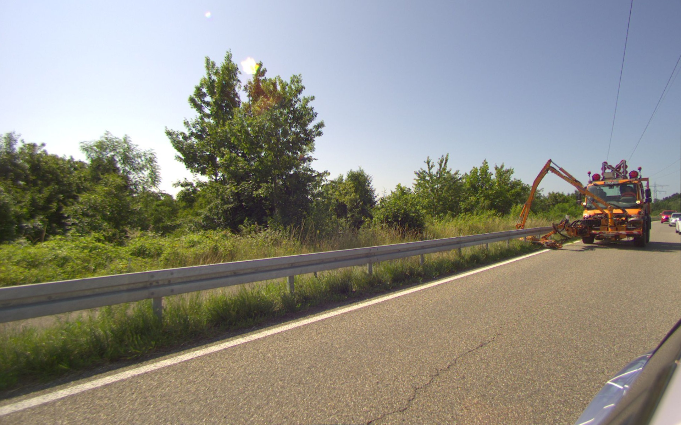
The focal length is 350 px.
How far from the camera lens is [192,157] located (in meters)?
20.9

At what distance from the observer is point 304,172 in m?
16.2

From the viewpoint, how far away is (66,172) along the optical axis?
48.8ft

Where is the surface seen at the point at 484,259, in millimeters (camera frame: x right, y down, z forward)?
(4119, 1370, 9776)

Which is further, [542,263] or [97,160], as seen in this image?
[97,160]

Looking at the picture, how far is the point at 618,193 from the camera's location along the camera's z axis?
1652cm

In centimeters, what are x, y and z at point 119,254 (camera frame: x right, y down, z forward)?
(-479, 99, 781)

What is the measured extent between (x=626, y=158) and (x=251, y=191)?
57.6ft

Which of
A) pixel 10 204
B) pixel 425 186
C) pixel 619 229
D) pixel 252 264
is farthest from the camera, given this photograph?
pixel 425 186

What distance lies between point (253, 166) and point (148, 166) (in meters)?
5.04

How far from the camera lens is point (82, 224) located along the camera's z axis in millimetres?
11901

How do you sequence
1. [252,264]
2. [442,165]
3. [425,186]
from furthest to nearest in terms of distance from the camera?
[442,165]
[425,186]
[252,264]

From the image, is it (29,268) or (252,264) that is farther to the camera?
(252,264)

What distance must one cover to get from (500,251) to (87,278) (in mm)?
10586

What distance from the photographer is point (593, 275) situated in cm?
807

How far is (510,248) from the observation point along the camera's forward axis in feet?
38.5

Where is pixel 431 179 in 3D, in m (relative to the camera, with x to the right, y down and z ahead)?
(6.61, -1.91, 24.33)

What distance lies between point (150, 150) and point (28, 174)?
452 centimetres

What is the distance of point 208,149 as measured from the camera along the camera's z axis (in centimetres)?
1970

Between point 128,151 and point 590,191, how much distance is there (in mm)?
19752

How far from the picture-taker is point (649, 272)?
8.30 meters

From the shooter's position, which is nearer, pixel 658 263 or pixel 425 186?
pixel 658 263

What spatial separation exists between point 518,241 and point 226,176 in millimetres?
13946
